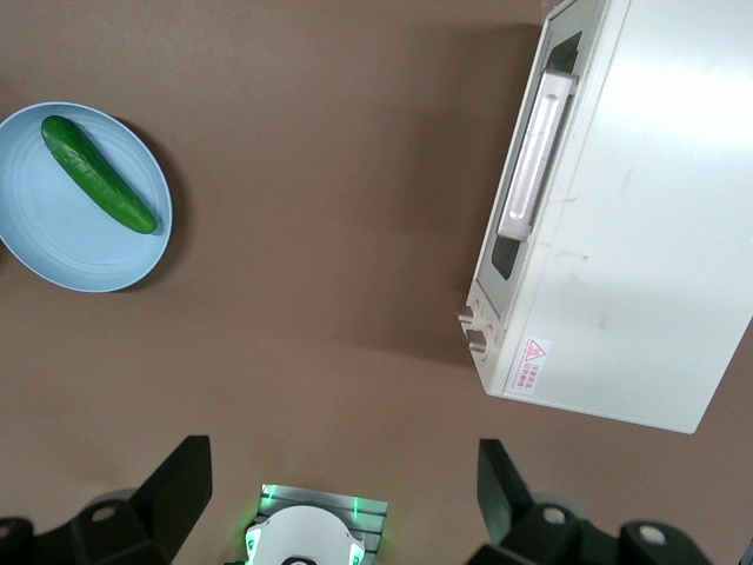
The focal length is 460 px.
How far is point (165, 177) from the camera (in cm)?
55.5
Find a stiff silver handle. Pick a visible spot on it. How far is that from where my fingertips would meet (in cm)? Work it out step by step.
Where the fingertips would meet: at (353, 439), depth ~ 15.5 cm
Stiff silver handle: at (555, 87), depth ~ 34.9 cm
Ahead = object depth - fingertip depth = 34.9 - 15.5 = 19.4 cm
Right of the fingertips ~ 14.5 cm
Down from the fingertips ~ -20.5 cm
Total distance = sqrt(ahead**2 + right**2 + down**2) = sqrt(19.4**2 + 14.5**2 + (-20.5)**2) = 31.7 cm
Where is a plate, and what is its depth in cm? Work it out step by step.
Location: (55, 230)
Opposite edges: (85, 106), (85, 291)
Size in the image = 291 - 106 = 185 px
Actual size ~ 22.7 cm
Depth = focal length * actual size / size in the image = 460 * 22.7 / 185 = 56.4 cm
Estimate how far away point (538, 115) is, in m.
0.356
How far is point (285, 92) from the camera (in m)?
0.527
